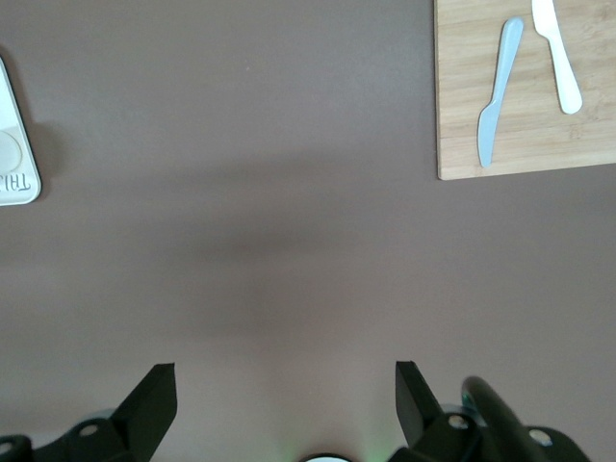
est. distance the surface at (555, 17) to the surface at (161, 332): 70.0 centimeters
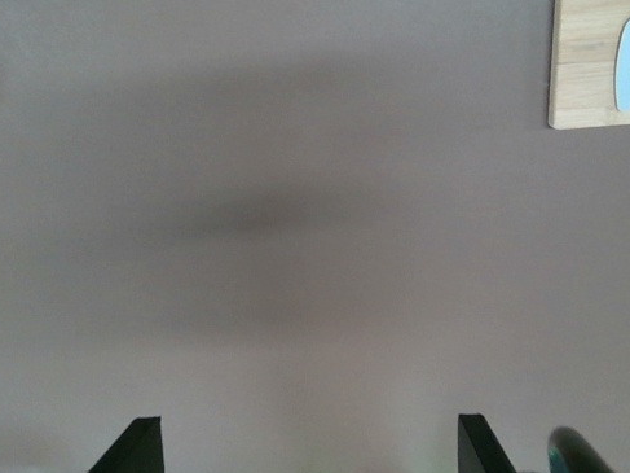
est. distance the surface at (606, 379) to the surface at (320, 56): 46.1 centimeters
